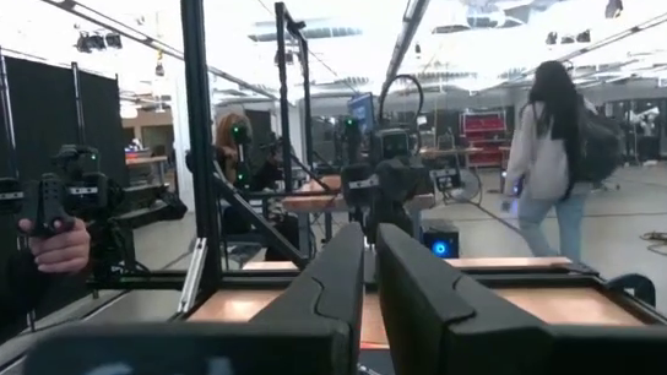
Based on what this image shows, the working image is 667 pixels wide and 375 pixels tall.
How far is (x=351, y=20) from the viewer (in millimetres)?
3764

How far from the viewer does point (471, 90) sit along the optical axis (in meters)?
4.093

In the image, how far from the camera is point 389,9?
3.733 meters

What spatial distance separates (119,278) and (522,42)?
13.868 feet

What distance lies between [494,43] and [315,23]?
5.908 ft

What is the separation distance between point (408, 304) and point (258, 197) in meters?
1.656

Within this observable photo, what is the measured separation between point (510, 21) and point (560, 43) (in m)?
0.570

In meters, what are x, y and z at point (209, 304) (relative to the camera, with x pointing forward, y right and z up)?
(0.692, -0.219, -0.205)

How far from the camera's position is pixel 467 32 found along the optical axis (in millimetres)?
3867

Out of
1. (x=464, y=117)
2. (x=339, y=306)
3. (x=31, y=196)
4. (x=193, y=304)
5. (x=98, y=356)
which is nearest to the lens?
(x=98, y=356)

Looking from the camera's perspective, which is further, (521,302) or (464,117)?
(464,117)

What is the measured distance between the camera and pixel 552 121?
2262 mm

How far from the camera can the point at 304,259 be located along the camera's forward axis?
0.727 metres

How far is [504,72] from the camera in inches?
158.86

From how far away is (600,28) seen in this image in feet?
12.465

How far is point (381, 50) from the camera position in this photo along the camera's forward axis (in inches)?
153.89

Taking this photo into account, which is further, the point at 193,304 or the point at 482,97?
the point at 482,97

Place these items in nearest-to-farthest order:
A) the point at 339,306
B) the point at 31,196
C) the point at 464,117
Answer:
the point at 339,306, the point at 31,196, the point at 464,117

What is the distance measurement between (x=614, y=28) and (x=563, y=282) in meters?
4.241

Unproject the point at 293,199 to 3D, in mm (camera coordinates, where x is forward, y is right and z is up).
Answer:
(1674, -170, -48)

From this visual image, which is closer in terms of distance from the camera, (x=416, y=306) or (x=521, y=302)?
(x=416, y=306)

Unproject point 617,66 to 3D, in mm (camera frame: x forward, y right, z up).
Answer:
(3979, 2903, 1236)

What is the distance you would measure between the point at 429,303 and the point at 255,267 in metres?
0.782
